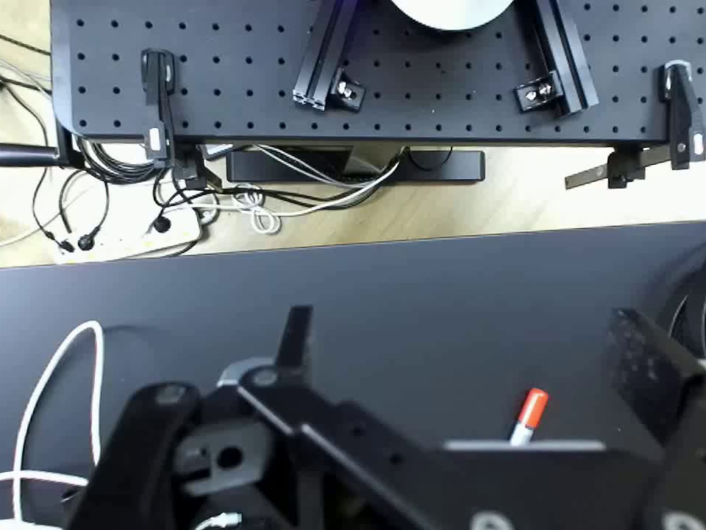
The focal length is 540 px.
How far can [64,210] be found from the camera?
4.166 feet

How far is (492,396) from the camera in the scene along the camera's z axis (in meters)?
0.542

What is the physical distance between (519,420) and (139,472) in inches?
19.89

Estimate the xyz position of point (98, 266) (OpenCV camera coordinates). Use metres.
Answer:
(-0.237, 0.001, 0.508)

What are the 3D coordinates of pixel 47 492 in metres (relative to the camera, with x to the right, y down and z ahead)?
(-0.281, 0.209, 0.502)

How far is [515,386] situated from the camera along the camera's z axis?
1.782ft

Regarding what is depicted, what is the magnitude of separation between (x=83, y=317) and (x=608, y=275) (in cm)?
51.5

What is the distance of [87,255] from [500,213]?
102.6cm

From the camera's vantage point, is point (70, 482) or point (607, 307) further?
point (607, 307)

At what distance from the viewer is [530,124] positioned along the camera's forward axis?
0.536 m

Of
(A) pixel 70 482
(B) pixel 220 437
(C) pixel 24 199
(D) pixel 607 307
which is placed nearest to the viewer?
(B) pixel 220 437

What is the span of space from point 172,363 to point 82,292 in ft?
0.345

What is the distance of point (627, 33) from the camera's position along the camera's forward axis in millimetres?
541

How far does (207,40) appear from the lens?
0.504 meters

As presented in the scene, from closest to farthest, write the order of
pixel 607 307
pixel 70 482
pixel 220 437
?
pixel 220 437
pixel 70 482
pixel 607 307

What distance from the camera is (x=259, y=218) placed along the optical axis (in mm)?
1337

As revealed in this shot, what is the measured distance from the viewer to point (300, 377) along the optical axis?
4.79 inches

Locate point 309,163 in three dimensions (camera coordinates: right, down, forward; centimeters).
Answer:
(-10.4, -24.4, 129.4)

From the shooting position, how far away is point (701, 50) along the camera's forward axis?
0.548m

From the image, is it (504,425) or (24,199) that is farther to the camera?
(24,199)

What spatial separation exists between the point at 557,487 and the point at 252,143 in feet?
1.620

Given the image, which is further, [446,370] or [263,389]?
[446,370]

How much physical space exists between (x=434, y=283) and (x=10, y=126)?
46.50 inches
